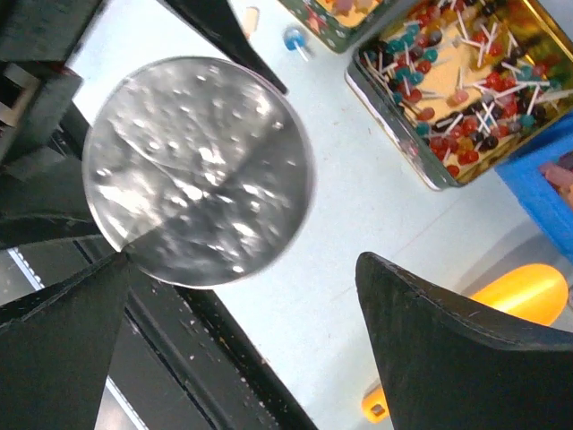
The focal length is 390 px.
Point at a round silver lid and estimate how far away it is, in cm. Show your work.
Position in the image: (198, 159)
Edge pixels: (104, 105), (292, 238)
Size in pixels = sqrt((292 - 104)**2 + (238 - 105)**2) = 230 px
Real size ~ 8.2 cm
Distance from the camera = focal length * real size / size in pixels = 390 * 8.2 / 230 = 13.9 cm
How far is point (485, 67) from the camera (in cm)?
41.1
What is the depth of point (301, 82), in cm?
42.7
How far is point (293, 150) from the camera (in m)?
0.130
